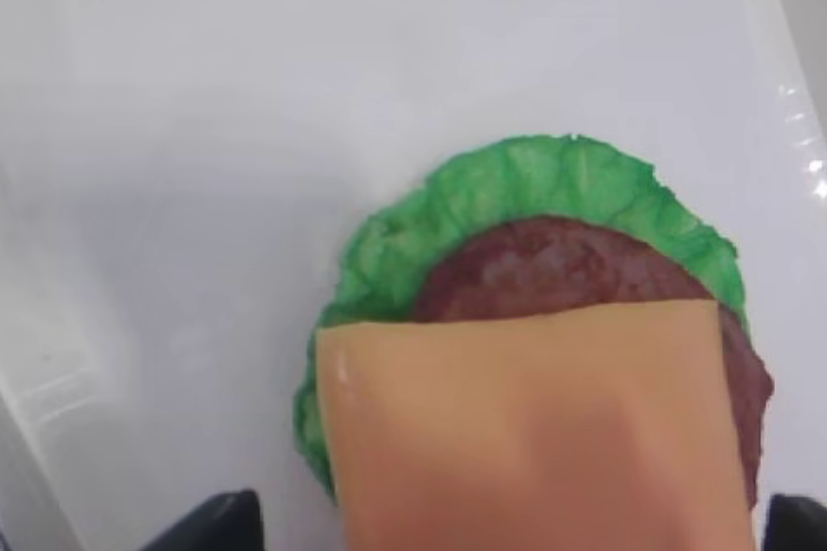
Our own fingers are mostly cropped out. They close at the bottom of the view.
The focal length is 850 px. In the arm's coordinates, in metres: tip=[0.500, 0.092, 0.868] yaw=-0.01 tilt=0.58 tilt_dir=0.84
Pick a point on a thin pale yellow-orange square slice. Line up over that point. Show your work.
Thin pale yellow-orange square slice: pixel (541, 527)
Where the gripper would land: (469, 508)
Error right in the picture ≈ 0.013 m
Error up in the picture ≈ -0.004 m
Picture right, in the arm's axes = (cos(yaw), sin(yaw)) = (cos(-0.01), sin(-0.01)) = (1.000, -0.010)
Picture up, in the arm's axes = (-sin(yaw), cos(yaw)) = (0.010, 1.000)
Move = error right × picture right + error up × picture up = 0.013 × (1.000, -0.010) + (-0.004) × (0.010, 1.000) = (0.013, -0.004) m
New position = tip + move = (0.500, 0.092) + (0.013, -0.004) = (0.513, 0.088) m
Length of the move = √(0.013² + (-0.004)²) = 0.014 m
Lined up before moving (within 0.02 m)? 0.014 < 0.02, so yes
